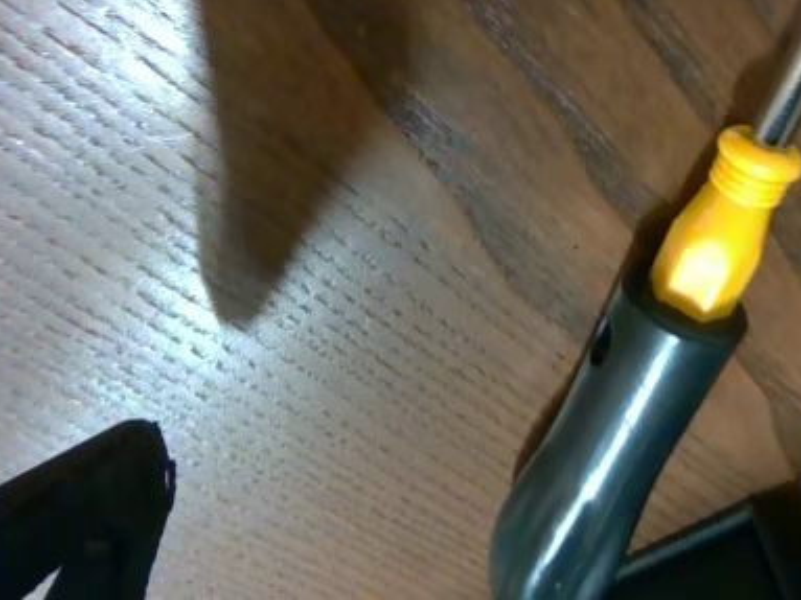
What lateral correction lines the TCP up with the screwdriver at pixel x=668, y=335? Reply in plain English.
Lining my fingers up with the screwdriver at pixel x=668, y=335 takes a sideways move of 2.4 centimetres right.
